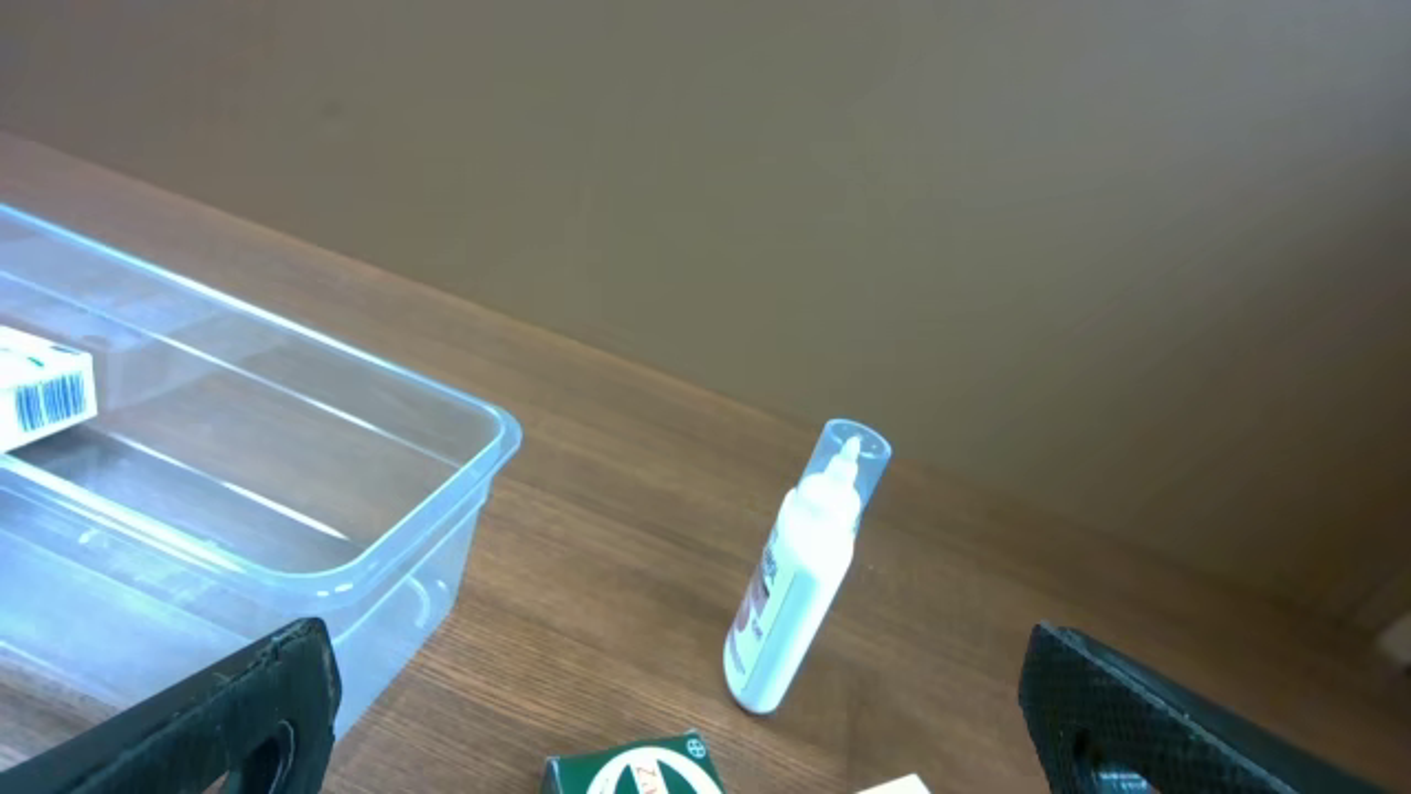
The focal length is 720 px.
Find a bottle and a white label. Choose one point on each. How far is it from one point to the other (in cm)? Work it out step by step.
Bottle: pixel (801, 572), depth ≈ 29.8 cm
White label: pixel (47, 371), depth ≈ 31.6 cm
Offset across the image ≈ 34.4 cm
Depth offset = 31.6 − 29.8 = 1.8 cm
Straight-line distance = √(offset across the image² + depth offset²) = √(34.4² + 1.8²) = 34.4 cm
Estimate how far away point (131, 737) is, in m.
0.062
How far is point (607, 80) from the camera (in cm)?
54.5
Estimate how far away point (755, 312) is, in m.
0.601
